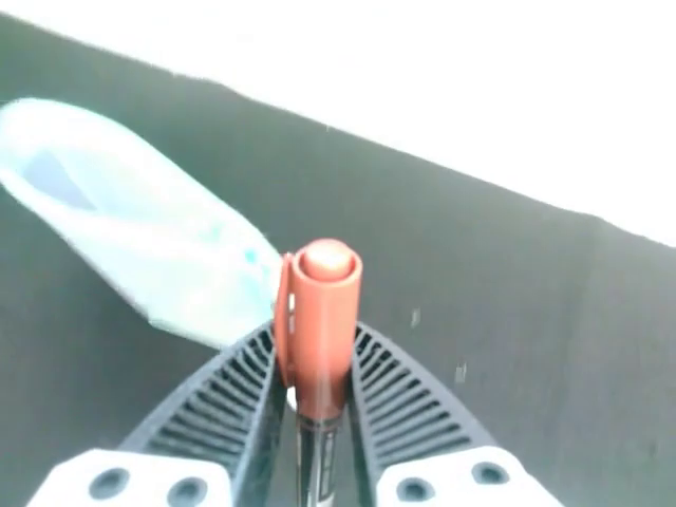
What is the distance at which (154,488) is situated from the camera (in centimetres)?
7.2

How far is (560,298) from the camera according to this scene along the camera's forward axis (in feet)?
1.40

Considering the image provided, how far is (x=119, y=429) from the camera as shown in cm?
33.4

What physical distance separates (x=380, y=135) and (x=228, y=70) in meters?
0.18

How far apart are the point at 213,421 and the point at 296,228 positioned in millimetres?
344

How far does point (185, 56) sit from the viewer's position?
52.8 cm

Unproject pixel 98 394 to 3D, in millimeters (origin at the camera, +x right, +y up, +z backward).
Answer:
(-180, -101, -344)

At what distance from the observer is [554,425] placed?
371 millimetres

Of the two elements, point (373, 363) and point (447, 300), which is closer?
point (373, 363)

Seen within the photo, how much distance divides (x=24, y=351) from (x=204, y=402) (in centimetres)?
33.3

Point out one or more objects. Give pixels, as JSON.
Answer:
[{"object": "red-capped pen", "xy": [323, 277]}]

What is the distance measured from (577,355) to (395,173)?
0.23 metres

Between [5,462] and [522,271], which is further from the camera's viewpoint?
[522,271]

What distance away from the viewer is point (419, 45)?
45.2cm

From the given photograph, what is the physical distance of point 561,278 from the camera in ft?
1.44

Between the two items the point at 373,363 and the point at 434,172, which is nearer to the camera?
the point at 373,363

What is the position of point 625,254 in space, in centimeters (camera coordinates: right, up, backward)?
(26.7, 0.0, -46.1)

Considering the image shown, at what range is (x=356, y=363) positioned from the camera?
11.3cm
